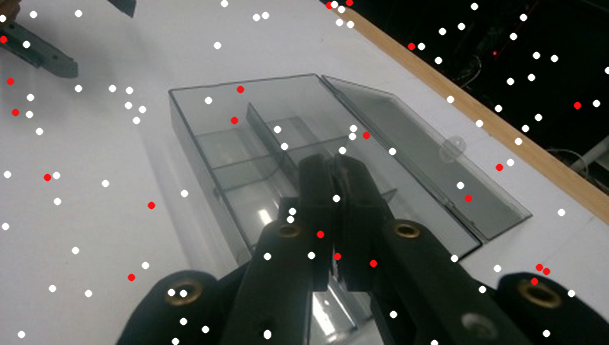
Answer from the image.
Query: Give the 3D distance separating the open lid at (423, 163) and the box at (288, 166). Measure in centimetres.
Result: 13.6
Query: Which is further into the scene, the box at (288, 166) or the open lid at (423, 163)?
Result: open lid
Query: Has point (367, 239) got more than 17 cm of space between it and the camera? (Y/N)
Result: N
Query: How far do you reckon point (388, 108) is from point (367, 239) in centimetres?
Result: 28.8
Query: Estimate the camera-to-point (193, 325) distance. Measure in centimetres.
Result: 5.1
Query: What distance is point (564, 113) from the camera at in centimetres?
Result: 128.9
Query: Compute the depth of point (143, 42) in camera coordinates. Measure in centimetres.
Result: 32.7
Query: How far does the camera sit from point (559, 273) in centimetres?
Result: 23.3
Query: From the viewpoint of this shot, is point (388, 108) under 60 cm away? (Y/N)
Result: Y
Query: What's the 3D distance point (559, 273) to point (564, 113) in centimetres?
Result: 141.6
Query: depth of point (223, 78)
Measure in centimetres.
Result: 31.4
